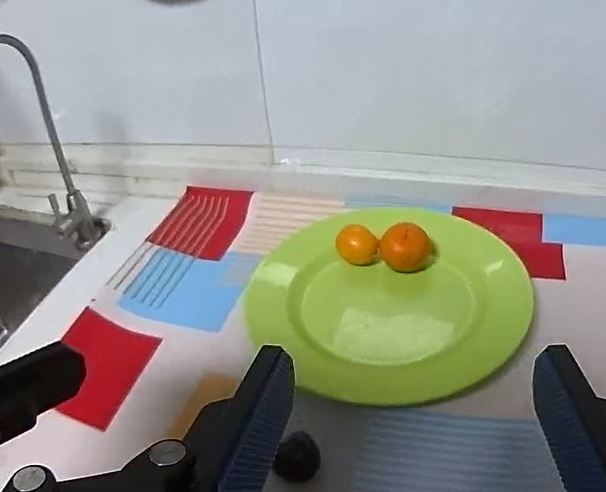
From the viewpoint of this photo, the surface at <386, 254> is 0.40 meters away.
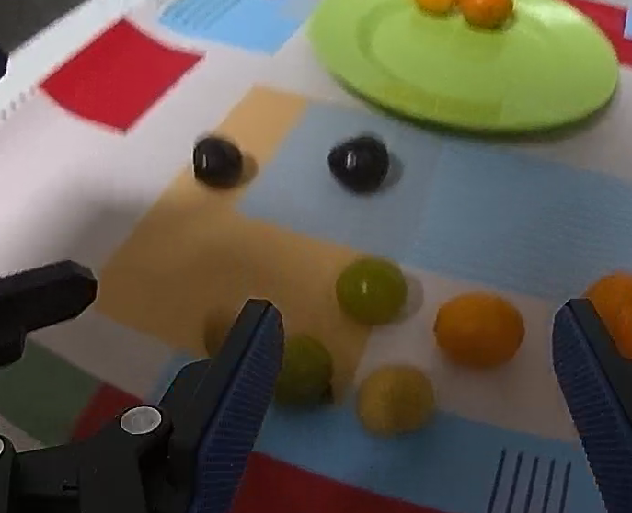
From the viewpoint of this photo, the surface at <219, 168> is 0.28 meters away.
